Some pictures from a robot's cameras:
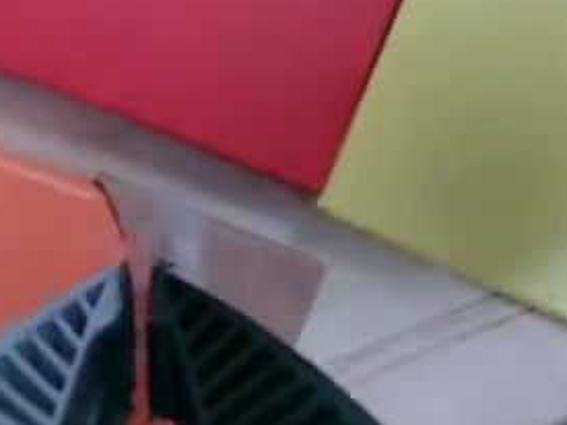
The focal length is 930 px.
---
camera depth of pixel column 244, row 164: 131 mm
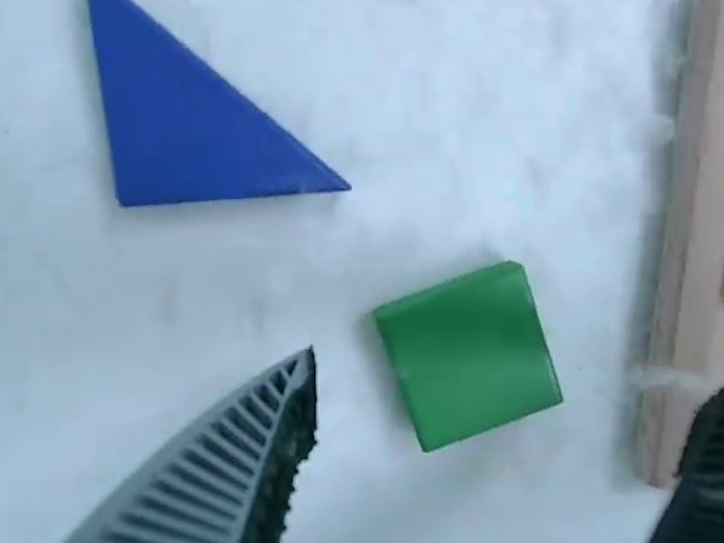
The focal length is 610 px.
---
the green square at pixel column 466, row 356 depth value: 140 mm
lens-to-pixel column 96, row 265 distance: 135 mm
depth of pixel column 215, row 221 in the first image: 136 mm
